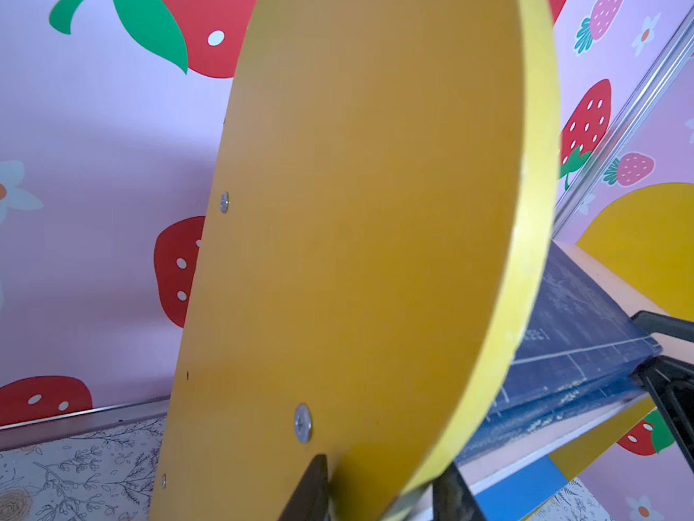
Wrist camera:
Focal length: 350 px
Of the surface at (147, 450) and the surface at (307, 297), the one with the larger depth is the surface at (147, 450).
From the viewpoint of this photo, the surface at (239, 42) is 34.7 centimetres away.
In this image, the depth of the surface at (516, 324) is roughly 6.2 centimetres.
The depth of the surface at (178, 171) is 38.8 centimetres.
